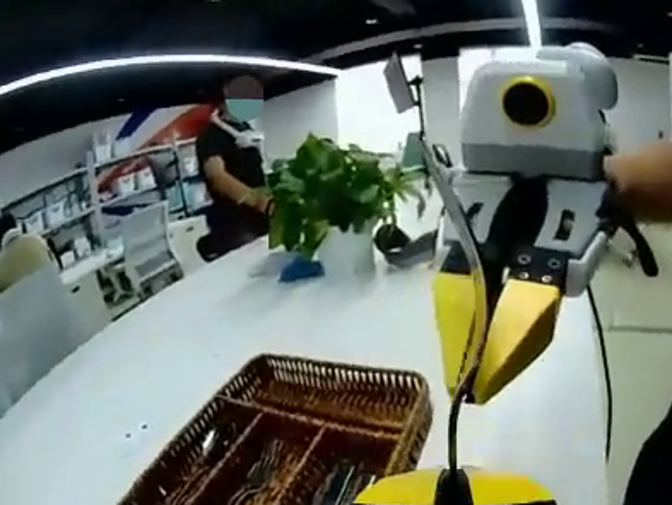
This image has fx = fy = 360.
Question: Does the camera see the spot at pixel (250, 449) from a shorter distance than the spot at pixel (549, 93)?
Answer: No

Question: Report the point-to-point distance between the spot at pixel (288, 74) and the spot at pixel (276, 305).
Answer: 5846 millimetres

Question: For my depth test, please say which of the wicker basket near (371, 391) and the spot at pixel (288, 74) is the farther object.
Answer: The spot at pixel (288, 74)

